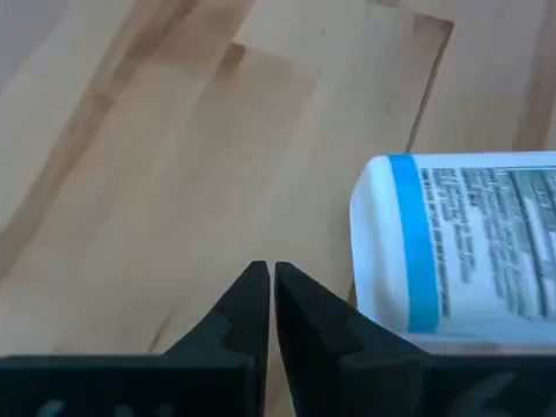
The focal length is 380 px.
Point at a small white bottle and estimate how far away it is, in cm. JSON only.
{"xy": [477, 225], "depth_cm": 8.9}
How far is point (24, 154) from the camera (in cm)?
15.7
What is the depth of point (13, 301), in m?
0.13
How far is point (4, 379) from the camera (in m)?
0.04
